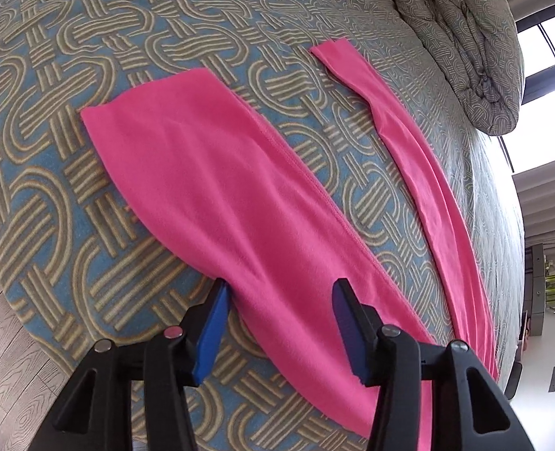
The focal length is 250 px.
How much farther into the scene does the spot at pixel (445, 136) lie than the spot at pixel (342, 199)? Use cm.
18.8 centimetres

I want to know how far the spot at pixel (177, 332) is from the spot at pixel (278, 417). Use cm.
11.1 centimetres

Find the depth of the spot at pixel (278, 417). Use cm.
12.7 centimetres

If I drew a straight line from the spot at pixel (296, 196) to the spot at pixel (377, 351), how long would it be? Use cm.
11.2 centimetres

